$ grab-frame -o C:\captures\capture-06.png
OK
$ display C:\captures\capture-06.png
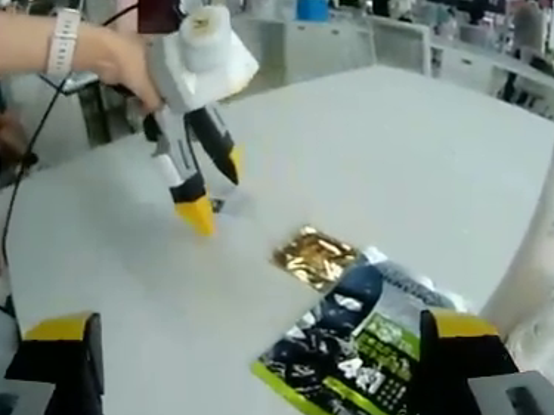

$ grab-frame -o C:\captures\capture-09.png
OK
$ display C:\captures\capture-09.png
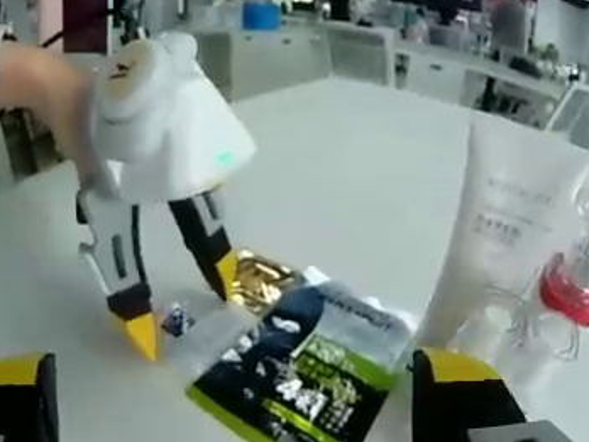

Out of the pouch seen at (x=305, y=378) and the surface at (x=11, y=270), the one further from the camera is the surface at (x=11, y=270).
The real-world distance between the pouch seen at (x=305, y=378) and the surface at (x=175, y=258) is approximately 17.6 centimeters.
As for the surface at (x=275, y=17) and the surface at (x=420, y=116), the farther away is the surface at (x=275, y=17).
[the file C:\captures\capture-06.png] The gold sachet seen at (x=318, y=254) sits 29.3 centimeters from the camera.
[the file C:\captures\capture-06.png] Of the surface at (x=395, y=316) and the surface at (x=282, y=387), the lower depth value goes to the surface at (x=282, y=387).
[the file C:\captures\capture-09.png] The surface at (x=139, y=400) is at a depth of 20.5 centimeters.
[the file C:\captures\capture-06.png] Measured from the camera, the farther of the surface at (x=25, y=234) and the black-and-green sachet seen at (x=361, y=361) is the surface at (x=25, y=234).
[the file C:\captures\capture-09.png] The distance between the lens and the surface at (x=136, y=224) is 19.5 centimeters.
